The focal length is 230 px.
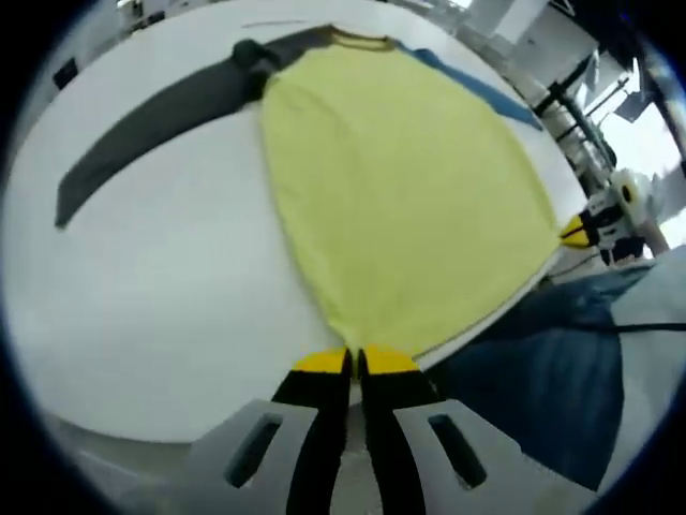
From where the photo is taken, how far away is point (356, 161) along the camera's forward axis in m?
0.165

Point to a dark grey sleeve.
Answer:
(151, 124)

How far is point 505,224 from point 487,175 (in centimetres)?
5.6

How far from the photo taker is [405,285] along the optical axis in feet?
0.472

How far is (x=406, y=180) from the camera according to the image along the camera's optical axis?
0.560ft

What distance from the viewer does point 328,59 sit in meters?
0.208

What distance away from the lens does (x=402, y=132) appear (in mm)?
190

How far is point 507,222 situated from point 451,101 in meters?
0.186

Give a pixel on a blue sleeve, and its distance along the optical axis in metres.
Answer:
(482, 91), 0.312 metres

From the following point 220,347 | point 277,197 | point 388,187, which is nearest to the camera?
point 220,347

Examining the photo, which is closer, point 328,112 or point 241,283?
point 241,283

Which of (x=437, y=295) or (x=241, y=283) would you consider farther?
(x=437, y=295)

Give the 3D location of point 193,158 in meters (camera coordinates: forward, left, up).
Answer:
(0.137, 0.125, 0.073)

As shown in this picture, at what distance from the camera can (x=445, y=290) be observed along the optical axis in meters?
0.151

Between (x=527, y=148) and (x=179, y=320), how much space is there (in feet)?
1.672

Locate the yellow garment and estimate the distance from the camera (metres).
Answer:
(402, 193), 0.165 metres

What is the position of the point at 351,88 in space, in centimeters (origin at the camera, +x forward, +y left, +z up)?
(19.8, 0.1, 17.3)

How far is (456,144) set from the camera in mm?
206

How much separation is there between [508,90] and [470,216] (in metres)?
0.602

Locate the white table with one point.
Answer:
(161,322)

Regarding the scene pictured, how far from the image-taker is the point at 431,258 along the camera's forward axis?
15.5 cm
